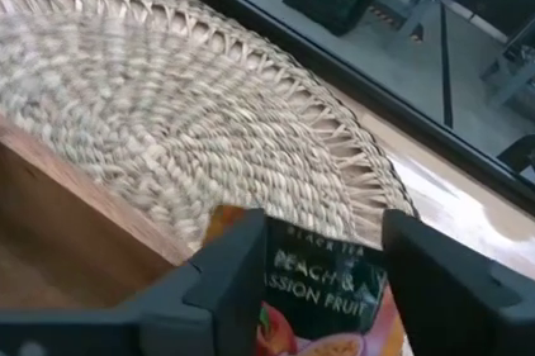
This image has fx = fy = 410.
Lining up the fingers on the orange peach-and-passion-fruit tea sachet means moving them 0.2 cm to the right and 2.8 cm down.
